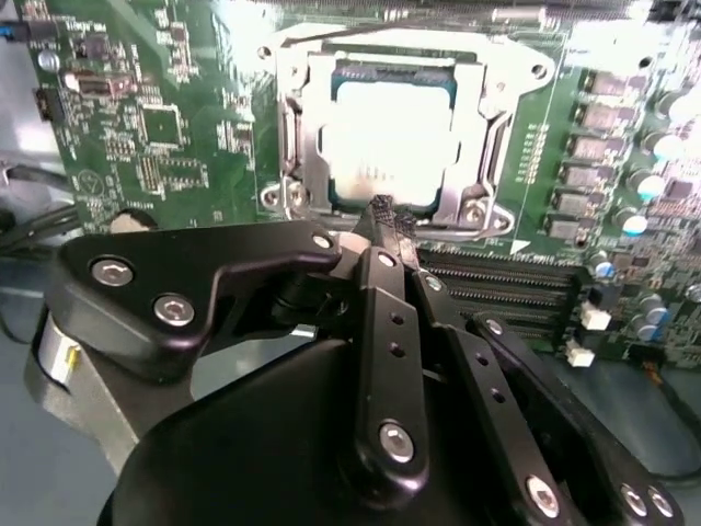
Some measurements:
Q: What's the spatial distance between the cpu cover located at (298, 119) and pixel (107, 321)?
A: 0.112 meters
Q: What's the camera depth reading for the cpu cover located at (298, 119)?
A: 0.158 meters
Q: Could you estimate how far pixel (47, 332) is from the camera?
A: 0.073 meters
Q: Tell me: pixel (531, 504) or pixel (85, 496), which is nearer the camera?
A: pixel (531, 504)
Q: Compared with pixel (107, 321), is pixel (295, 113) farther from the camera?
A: yes
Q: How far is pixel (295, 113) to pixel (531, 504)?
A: 0.138 meters
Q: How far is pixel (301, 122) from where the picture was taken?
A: 0.158 meters
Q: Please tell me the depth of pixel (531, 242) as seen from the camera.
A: 0.174 meters
